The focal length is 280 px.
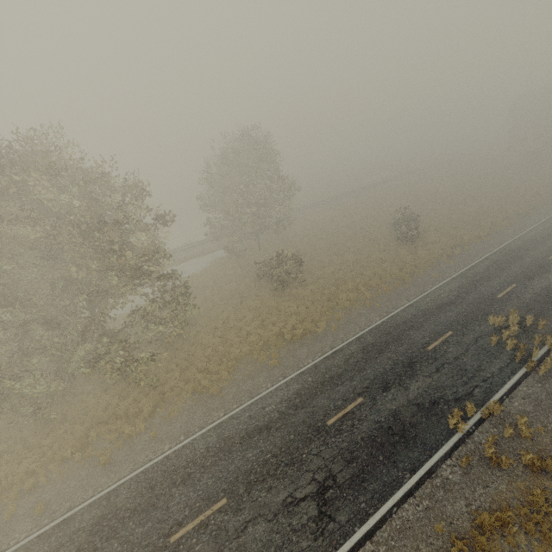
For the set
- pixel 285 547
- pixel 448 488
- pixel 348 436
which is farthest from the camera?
pixel 348 436

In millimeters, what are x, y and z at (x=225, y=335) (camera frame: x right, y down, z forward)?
(-3879, 4608, 21219)

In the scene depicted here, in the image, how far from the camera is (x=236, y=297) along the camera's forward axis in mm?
25938

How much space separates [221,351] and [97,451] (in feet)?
27.5

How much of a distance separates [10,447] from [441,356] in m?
23.9

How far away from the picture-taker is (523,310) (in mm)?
17031

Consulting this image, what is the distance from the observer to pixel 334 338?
18.4 m

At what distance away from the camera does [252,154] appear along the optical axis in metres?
27.1

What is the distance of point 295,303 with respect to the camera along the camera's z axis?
74.1 feet

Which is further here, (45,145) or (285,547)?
(45,145)

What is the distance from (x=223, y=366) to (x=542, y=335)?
18.2 metres

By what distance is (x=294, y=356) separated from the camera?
1764cm

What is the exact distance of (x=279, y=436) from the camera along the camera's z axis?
12.8 metres

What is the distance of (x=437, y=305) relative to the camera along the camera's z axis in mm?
19047

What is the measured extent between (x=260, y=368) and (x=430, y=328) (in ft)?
35.7

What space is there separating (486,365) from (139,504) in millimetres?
17362

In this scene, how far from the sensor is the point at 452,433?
38.2 ft

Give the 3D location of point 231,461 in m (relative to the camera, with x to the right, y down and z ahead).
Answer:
(-1.97, 8.21, 12.25)

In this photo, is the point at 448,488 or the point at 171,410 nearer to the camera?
the point at 448,488

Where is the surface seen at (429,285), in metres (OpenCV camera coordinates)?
(12.11, 0.78, 21.70)

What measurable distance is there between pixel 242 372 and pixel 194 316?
29.5 feet

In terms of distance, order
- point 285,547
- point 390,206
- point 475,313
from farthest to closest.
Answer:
point 390,206 > point 475,313 > point 285,547

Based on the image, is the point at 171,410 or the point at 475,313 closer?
the point at 171,410
